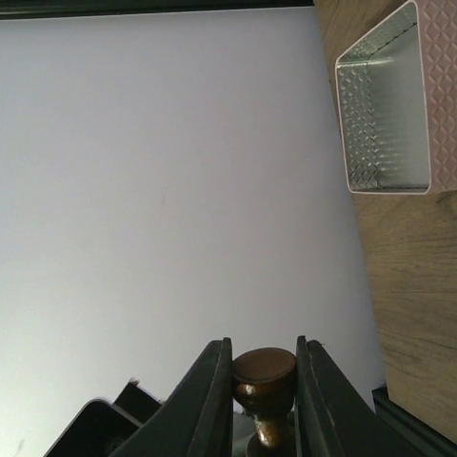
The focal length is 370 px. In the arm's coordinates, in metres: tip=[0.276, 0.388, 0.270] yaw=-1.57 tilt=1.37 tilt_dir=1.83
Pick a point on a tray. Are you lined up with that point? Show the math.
Tray: at (405, 78)
Going straight down, the gripper lands at: (264, 362)
Offset right in the picture ≈ -0.345 m (measured in the arm's xy plane; from this camera angle, the point appears right of the landing spot)
Offset up in the picture ≈ -0.052 m (measured in the arm's xy plane; from this camera angle, the point appears above the landing spot)
Picture right, in the arm's axes = (cos(yaw), sin(yaw)) = (cos(-1.57), sin(-1.57)) = (0.001, -1.000)
Picture up, in the arm's axes = (-sin(yaw), cos(yaw)) = (1.000, 0.001)
Move = offset right * picture right + offset up * picture up = -0.345 * (0.001, -1.000) + (-0.052) * (1.000, 0.001) = (-0.052, 0.345) m
Goal = tip + move = (0.276, 0.388) + (-0.052, 0.345) = (0.224, 0.733) m
Length of the move = sqrt((-0.052)^2 + 0.345^2) = 0.349 m
Lined up (within 0.02 m)? 0.349 >= 0.02, so no
